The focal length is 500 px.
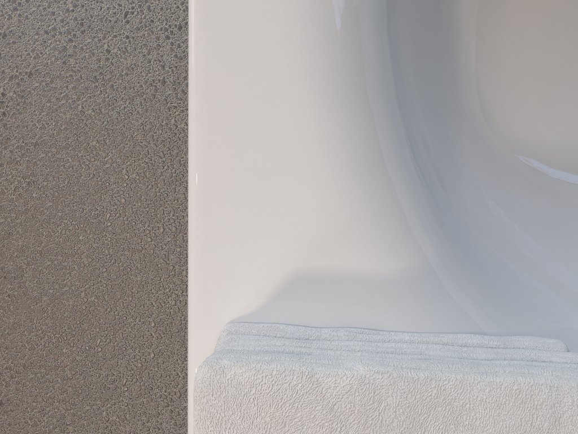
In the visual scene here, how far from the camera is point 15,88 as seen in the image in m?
0.96

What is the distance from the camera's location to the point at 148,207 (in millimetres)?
960

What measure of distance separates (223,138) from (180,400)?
2.21 feet

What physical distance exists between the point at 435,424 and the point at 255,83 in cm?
31

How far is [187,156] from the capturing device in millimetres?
960

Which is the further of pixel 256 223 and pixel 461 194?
pixel 461 194

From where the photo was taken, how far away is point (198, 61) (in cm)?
46

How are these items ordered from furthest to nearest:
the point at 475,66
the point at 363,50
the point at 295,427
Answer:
the point at 475,66, the point at 363,50, the point at 295,427

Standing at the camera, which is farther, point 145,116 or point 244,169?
point 145,116

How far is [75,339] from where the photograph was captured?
3.14 ft

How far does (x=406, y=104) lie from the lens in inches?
28.5

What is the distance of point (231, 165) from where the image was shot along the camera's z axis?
46cm

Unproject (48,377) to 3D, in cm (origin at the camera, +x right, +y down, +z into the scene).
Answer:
(-46, 32, 96)

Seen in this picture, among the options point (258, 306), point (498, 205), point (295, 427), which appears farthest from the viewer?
point (498, 205)

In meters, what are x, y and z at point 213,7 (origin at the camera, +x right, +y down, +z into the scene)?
(-0.07, -0.19, 0.46)

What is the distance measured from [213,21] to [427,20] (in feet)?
1.62

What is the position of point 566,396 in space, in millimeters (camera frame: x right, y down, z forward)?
(180, 120, 324)

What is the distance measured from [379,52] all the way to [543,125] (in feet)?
1.88

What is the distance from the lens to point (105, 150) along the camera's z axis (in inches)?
37.8

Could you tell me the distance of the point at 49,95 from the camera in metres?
0.96

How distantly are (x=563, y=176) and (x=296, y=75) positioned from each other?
69cm

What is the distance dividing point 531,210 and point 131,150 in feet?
2.40
